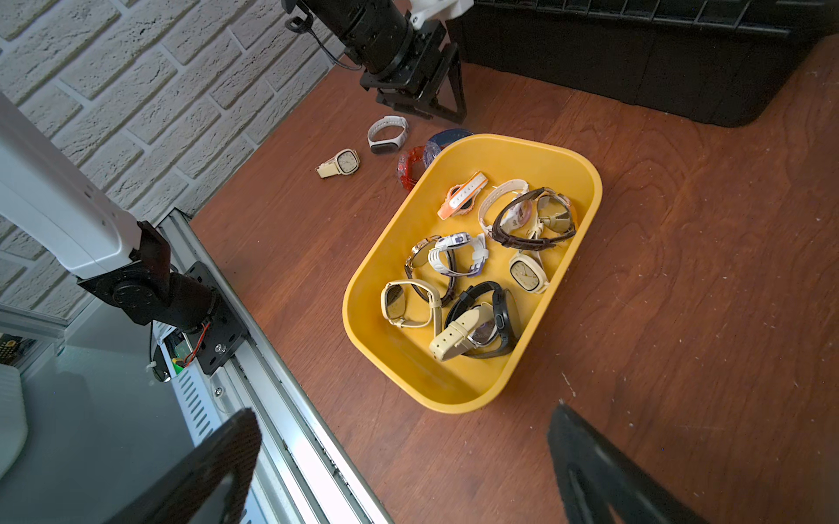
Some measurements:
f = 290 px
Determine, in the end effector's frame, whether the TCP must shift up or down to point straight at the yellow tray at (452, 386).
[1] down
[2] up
[1]
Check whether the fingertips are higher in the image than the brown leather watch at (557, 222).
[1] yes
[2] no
[2]
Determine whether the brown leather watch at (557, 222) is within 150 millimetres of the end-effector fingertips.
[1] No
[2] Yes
[1]
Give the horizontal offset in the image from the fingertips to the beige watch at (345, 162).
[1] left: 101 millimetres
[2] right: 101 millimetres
[1]
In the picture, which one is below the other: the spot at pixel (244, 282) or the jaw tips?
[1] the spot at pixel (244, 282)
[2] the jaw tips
[2]
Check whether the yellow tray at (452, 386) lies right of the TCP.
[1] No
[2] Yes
[2]
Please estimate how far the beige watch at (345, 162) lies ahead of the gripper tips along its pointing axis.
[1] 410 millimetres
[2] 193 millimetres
[1]
